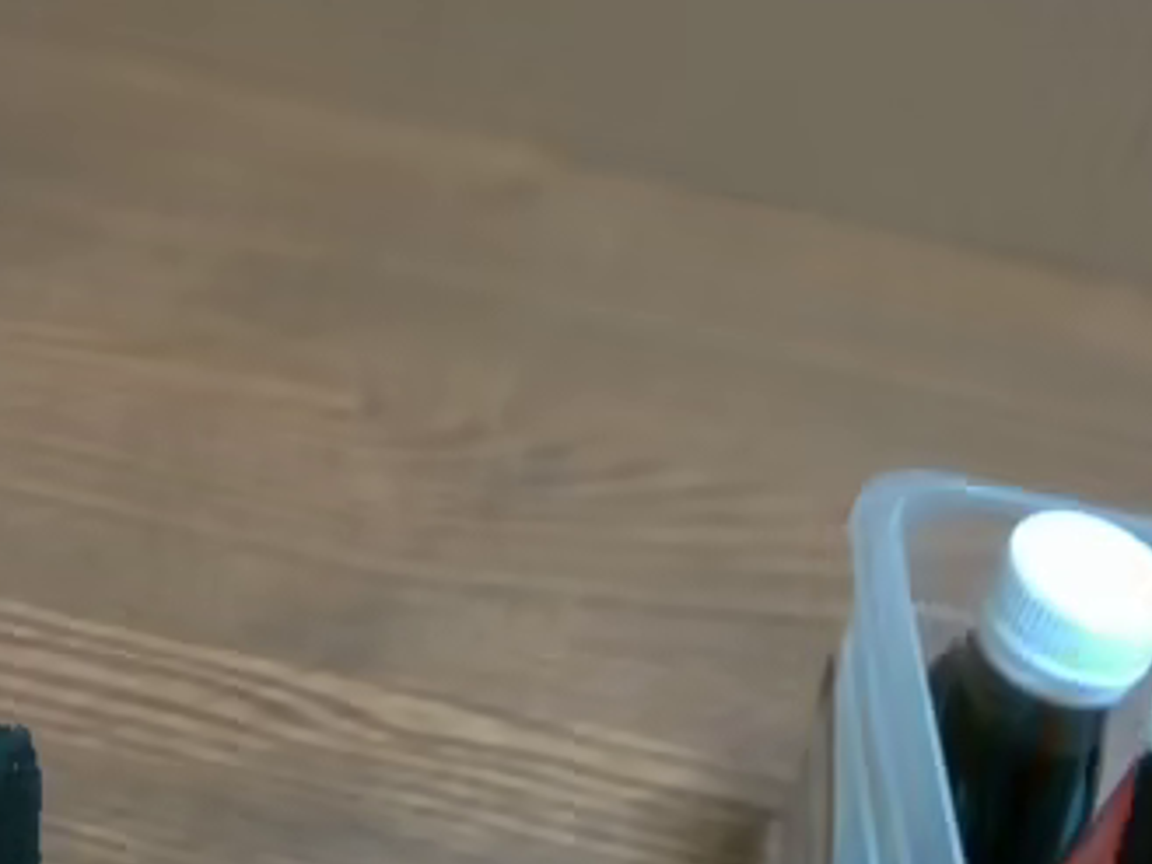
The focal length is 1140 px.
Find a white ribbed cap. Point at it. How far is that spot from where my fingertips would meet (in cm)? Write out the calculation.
Where the fingertips would meet: pixel (566, 794), depth ≈ 9.5 cm
White ribbed cap: pixel (1083, 603), depth ≈ 19.0 cm
Ahead = object depth - fingertip depth = 19.0 - 9.5 = 9.5 cm
Right of the fingertips ≈ 8.6 cm
Down from the fingertips ≈ 0.2 cm
Total distance = √(ahead² + right² + down²) = √(9.5² + 8.6² + 0.2²) = 12.8 cm
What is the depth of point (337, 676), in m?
0.291
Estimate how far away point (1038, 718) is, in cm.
19.8
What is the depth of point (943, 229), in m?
0.600
